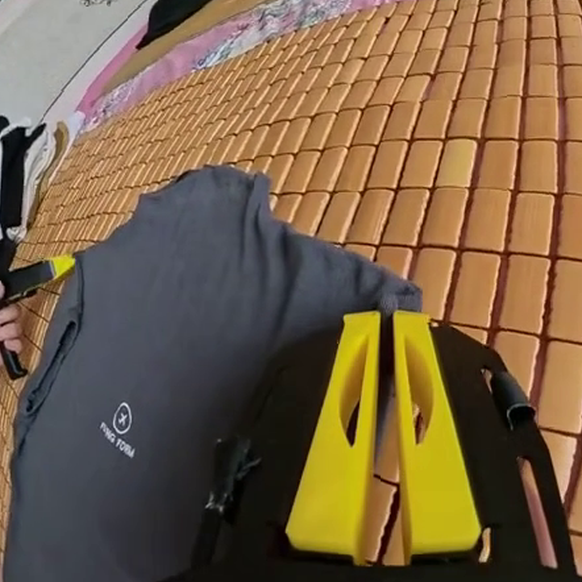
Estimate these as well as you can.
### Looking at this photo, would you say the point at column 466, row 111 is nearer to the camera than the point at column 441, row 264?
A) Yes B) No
B

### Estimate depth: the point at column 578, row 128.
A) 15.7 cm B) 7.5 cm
A

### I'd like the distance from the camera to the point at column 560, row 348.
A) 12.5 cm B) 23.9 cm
A

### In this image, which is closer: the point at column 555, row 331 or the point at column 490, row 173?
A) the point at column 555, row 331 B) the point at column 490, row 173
A

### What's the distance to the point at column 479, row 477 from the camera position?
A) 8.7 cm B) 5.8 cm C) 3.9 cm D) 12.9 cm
B

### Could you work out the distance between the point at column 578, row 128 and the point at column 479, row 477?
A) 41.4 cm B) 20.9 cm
B

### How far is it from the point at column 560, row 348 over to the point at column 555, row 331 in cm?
0.8 cm.

